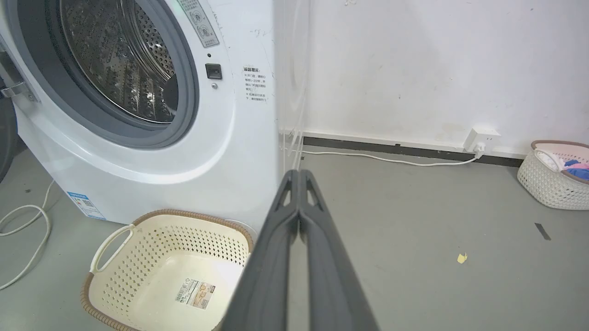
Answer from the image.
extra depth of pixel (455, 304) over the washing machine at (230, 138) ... 138 mm
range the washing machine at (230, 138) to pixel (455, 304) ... 639 mm
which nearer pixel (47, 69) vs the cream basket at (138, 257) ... pixel (47, 69)
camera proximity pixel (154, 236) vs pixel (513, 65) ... pixel (154, 236)
